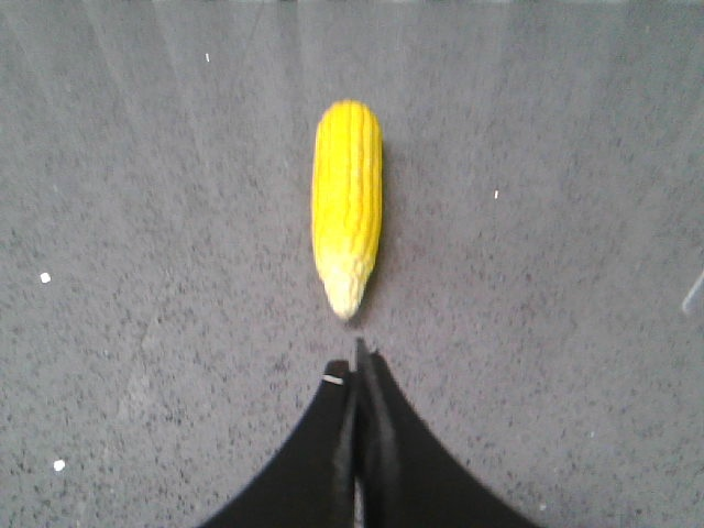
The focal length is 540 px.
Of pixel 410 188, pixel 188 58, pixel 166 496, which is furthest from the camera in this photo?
pixel 188 58

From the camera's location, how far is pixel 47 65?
0.538 m

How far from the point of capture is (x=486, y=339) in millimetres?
323

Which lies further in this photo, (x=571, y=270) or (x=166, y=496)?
(x=571, y=270)

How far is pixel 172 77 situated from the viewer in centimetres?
52.1

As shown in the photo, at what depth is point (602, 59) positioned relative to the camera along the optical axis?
534 millimetres

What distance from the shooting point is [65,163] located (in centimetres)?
43.5

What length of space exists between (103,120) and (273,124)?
148 millimetres

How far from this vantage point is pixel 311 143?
450 millimetres

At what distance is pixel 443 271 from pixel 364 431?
27.7 centimetres

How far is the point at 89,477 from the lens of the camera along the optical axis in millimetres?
272

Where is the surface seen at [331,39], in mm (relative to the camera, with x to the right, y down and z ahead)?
(-18, -222, 571)

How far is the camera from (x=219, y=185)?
41.6 centimetres

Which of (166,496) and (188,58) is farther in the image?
(188,58)

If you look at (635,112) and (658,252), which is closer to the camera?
(658,252)

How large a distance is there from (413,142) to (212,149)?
16.5 cm

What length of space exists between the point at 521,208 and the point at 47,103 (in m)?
0.421

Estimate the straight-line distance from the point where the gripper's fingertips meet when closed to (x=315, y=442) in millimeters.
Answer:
37

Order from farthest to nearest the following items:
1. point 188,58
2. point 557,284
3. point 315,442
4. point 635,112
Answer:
point 188,58 → point 635,112 → point 557,284 → point 315,442

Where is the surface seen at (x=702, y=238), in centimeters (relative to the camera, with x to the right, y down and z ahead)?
(24.3, -0.9, 37.5)

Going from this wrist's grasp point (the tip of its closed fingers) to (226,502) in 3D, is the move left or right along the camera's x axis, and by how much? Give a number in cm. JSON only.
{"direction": "left", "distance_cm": 6.2}

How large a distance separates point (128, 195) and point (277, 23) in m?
0.290

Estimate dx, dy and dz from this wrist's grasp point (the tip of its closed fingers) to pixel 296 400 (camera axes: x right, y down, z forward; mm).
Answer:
(-32, 50, 182)

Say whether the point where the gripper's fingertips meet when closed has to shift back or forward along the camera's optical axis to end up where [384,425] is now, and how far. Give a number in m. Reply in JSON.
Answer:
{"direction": "back", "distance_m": 0.032}

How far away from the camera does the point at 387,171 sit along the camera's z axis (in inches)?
16.73

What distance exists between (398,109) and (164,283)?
25.5 centimetres

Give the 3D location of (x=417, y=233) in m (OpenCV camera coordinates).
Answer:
(0.048, -0.012, 0.380)
